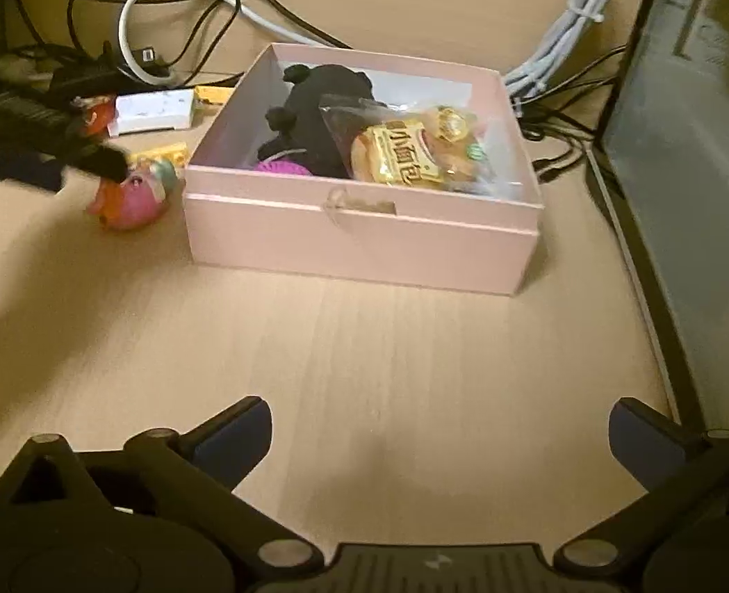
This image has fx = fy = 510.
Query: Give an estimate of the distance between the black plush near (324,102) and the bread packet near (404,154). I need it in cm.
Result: 7.3 centimetres
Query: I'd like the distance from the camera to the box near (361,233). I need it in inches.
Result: 11.2 inches
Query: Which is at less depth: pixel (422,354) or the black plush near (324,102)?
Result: pixel (422,354)
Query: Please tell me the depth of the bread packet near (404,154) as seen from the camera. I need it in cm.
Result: 30.8 centimetres
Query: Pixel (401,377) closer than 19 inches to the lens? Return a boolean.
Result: true
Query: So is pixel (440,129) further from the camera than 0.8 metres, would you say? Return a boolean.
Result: false
